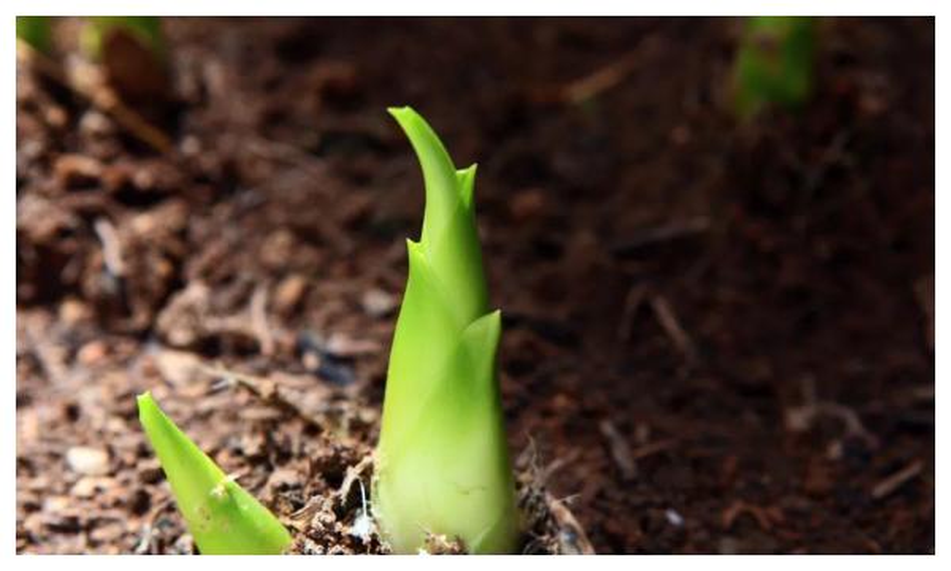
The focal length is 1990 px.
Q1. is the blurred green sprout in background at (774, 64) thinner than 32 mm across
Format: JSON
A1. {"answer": true}

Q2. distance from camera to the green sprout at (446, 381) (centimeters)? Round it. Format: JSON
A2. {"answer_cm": 36}

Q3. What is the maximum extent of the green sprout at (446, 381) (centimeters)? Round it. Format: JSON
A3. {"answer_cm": 8}

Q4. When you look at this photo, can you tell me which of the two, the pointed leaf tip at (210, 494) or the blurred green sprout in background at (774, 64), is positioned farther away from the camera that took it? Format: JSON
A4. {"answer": "blurred green sprout in background"}

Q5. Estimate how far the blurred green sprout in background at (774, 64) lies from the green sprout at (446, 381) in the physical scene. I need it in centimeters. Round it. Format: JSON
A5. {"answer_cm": 20}

